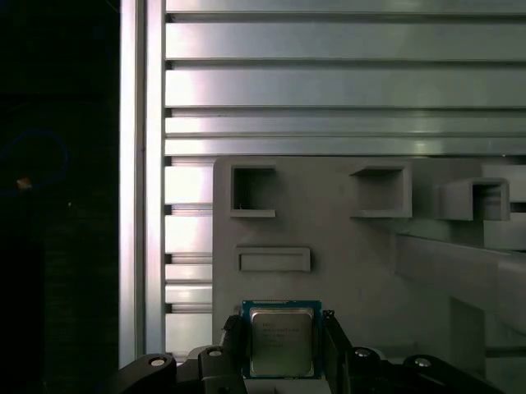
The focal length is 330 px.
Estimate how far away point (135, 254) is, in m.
0.26
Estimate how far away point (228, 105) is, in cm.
26.5
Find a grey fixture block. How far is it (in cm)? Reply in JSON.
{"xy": [252, 258], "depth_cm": 24.9}
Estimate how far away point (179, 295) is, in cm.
26.4
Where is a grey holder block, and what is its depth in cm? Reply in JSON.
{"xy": [384, 185], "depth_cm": 25.0}
